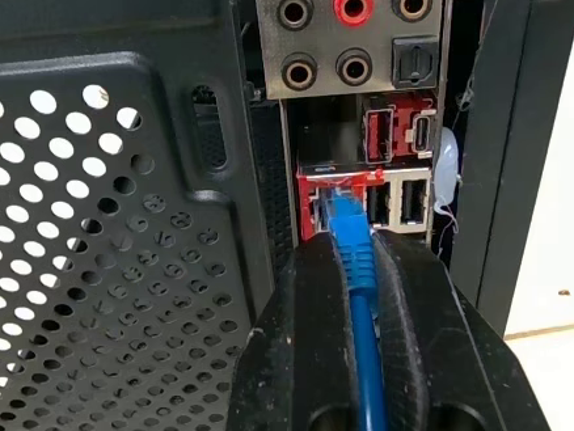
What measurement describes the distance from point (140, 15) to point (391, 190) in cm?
6.9

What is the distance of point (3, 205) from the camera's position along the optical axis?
0.120m

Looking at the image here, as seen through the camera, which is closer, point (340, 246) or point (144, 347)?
point (340, 246)

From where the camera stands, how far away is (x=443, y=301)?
71 mm

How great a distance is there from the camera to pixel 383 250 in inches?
3.47

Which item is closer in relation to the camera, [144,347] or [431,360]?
[431,360]

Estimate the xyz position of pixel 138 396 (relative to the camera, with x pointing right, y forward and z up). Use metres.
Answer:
(-0.046, 0.163, -0.056)

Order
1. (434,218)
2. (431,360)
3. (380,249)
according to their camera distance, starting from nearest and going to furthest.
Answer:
(431,360)
(380,249)
(434,218)

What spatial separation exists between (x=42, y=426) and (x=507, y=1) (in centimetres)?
17.8

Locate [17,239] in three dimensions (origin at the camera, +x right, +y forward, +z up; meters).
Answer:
(-0.065, 0.126, -0.006)

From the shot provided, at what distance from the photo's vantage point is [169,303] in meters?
0.142

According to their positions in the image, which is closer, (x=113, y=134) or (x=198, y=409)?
(x=113, y=134)

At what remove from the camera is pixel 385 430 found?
0.233ft

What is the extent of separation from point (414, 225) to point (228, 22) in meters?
0.068

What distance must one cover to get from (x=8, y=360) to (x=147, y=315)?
1.75 inches

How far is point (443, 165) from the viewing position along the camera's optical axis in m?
0.124

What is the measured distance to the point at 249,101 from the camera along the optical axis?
11.2cm

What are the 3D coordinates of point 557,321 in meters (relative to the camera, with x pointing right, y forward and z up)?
(0.124, 0.233, -0.049)

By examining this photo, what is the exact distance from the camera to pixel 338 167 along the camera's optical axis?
0.408 feet

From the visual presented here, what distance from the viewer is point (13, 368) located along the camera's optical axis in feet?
0.504

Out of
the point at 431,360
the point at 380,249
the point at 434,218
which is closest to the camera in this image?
the point at 431,360

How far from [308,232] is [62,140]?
6.1 cm

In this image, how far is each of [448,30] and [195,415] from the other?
137mm
